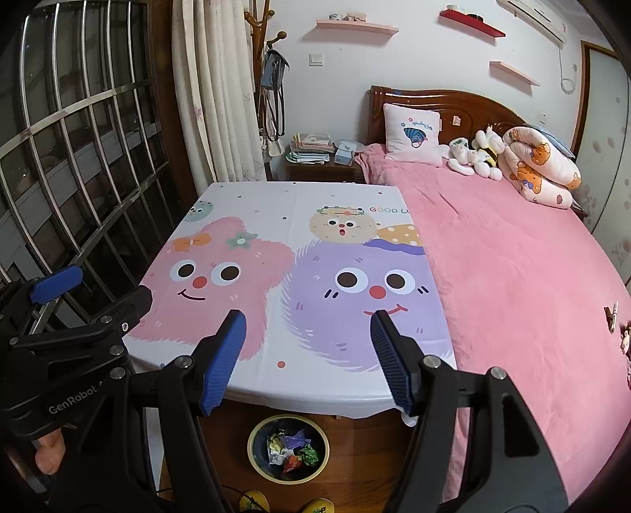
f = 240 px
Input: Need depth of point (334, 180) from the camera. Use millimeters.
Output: Looks like 1441 mm.
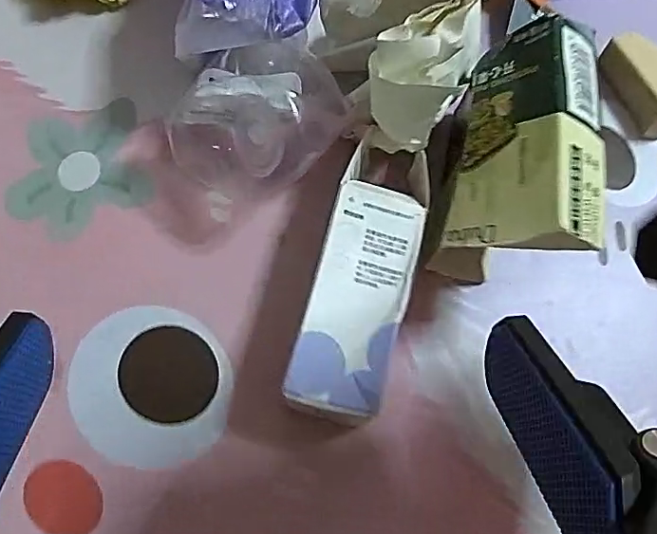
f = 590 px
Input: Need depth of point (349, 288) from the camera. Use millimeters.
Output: Looks like 218 mm.
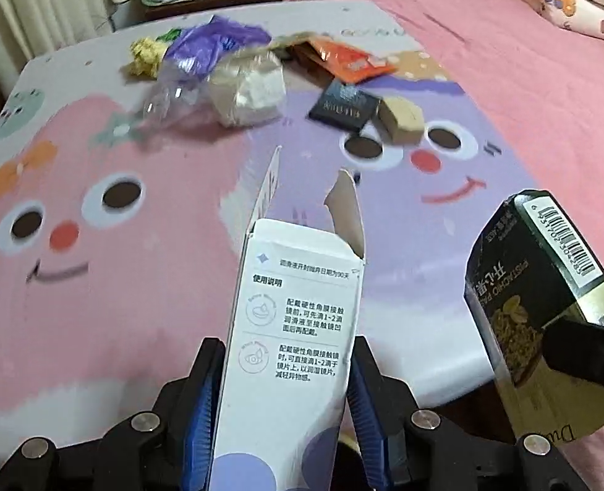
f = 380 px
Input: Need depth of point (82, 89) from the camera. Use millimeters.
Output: Looks like 461 mm.
